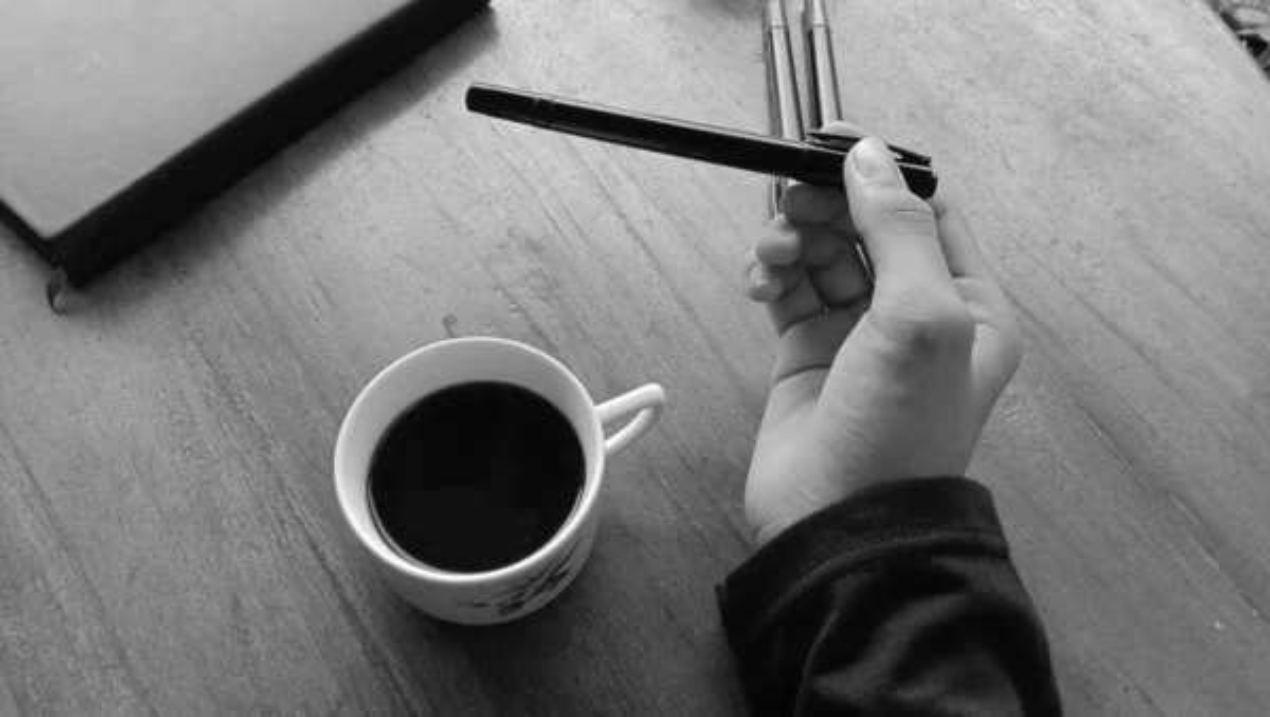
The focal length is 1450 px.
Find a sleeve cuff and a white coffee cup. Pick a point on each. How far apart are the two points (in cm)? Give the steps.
Sleeve cuff: pixel (851, 538), depth ≈ 42.7 cm
White coffee cup: pixel (559, 546), depth ≈ 40.5 cm
Offset across the image ≈ 8.5 cm
Depth offset = 42.7 − 40.5 = 2.2 cm
Distance = √(offset across the image² + depth offset²) = √(8.5² + 2.2²) = 8.8 cm
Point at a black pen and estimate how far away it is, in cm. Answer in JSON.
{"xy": [693, 138], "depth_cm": 44.5}
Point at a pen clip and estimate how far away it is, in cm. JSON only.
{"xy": [856, 138], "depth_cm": 47.6}
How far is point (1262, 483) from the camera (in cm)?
48.2
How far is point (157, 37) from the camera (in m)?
0.530
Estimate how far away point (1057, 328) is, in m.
0.513
